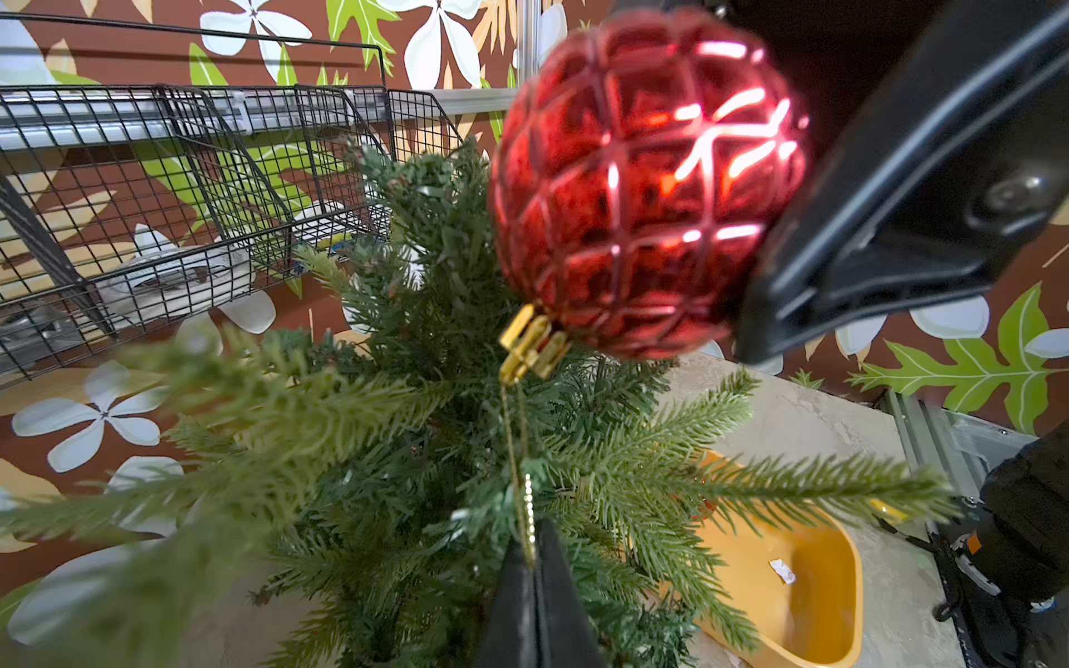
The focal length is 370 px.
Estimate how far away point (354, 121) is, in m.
0.444
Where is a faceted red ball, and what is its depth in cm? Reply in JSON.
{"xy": [647, 168], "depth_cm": 4.7}
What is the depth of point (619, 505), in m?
0.160
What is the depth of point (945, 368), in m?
0.585
